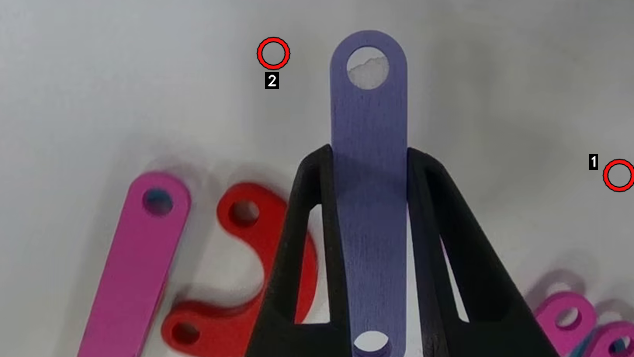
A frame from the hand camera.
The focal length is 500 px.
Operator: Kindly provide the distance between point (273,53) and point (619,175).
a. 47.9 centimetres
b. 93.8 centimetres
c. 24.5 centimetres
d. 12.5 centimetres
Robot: d
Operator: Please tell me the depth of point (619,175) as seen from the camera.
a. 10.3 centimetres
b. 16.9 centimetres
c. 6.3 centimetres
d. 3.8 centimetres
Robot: b
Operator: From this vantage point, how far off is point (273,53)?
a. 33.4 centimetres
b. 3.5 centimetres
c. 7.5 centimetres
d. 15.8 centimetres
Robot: d
